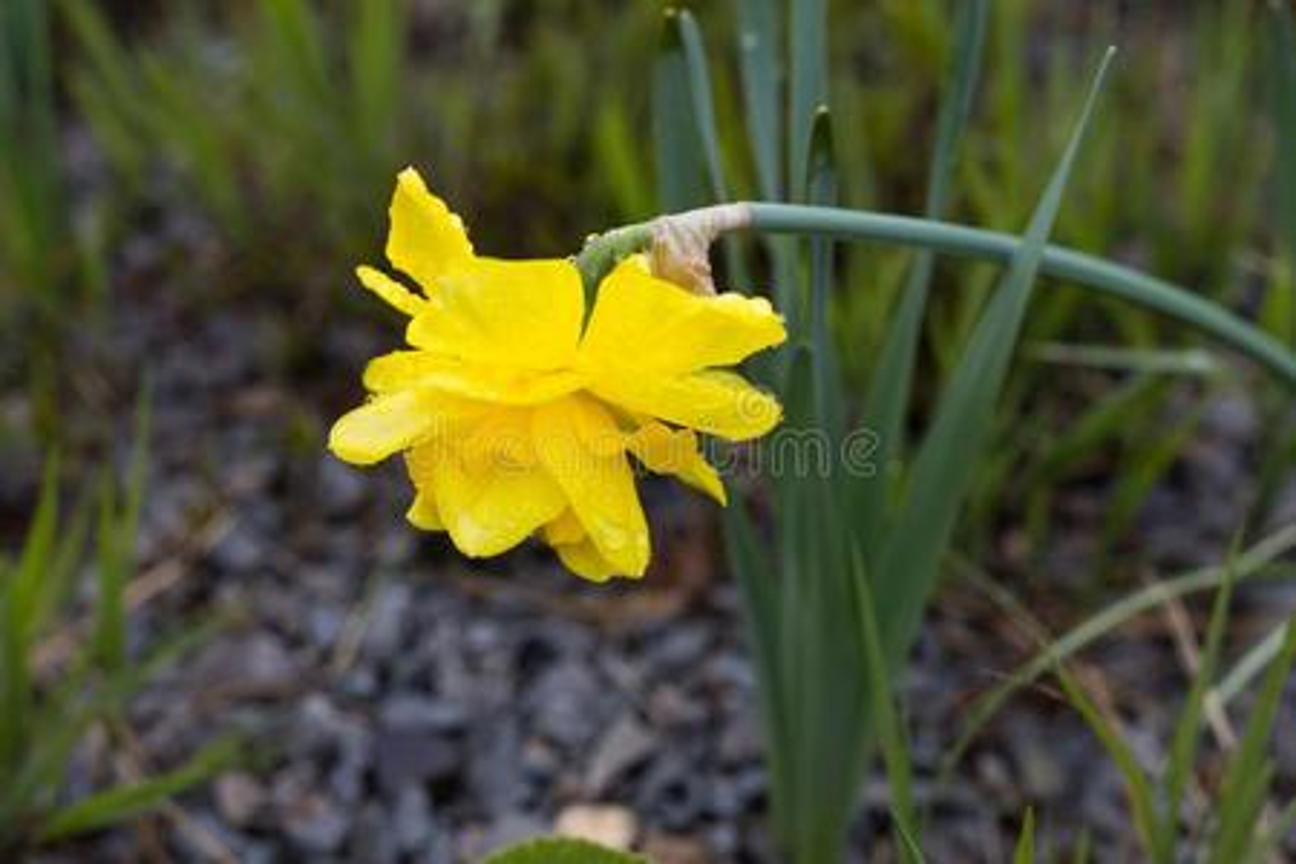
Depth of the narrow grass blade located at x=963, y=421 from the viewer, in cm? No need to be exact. 39
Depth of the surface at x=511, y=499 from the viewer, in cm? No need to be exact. 33
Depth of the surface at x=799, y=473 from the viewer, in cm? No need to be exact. 40
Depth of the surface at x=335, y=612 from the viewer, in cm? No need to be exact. 55
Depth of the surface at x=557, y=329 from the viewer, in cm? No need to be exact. 32
